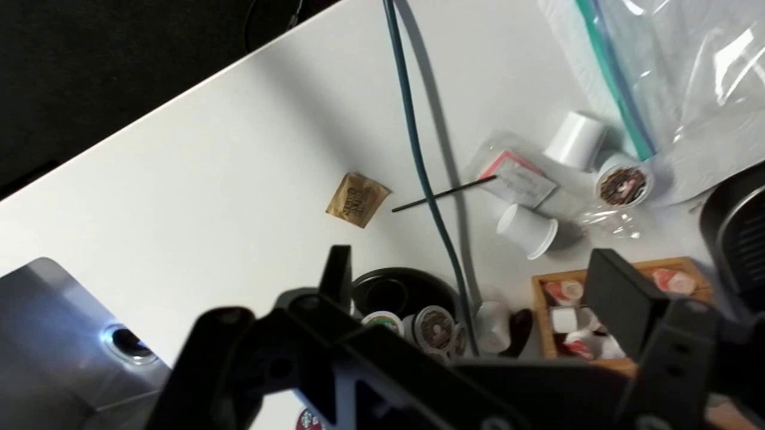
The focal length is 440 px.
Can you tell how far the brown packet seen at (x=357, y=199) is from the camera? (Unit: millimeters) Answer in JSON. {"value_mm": 482}
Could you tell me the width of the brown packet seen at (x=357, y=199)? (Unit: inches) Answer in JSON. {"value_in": 1.9}
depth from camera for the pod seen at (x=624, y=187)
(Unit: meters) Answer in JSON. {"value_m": 0.400}
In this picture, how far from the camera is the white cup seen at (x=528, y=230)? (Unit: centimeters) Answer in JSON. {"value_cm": 43.6}
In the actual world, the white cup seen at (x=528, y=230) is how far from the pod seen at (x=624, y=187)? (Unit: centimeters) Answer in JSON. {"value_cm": 9.3}
